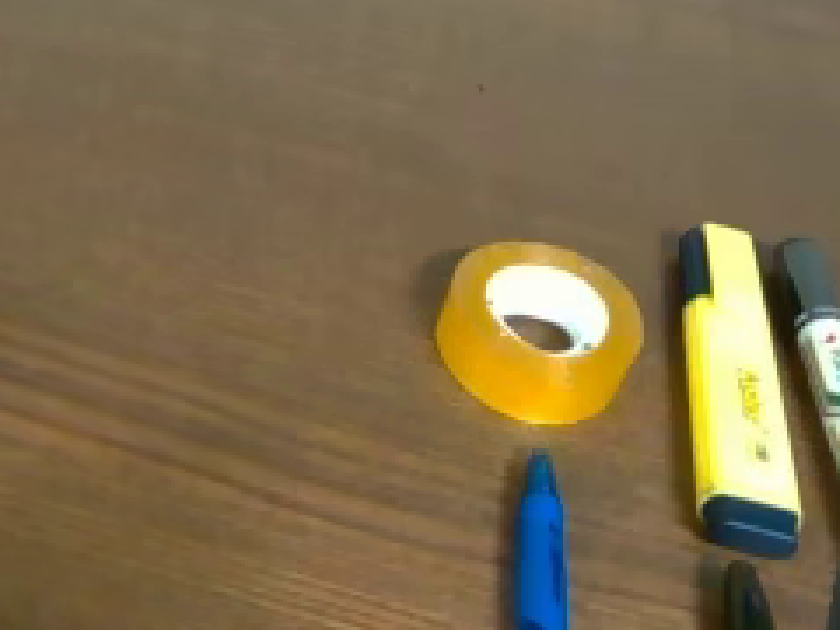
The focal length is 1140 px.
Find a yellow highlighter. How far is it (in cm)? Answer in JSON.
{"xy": [743, 460], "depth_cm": 29.5}
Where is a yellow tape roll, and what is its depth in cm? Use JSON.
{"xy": [519, 278], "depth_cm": 33.1}
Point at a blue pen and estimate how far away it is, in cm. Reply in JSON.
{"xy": [544, 572], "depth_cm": 26.5}
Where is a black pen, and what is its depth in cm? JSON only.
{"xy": [743, 624], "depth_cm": 26.7}
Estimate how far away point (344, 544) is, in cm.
27.3
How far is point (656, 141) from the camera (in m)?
0.425
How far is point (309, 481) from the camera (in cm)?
28.6
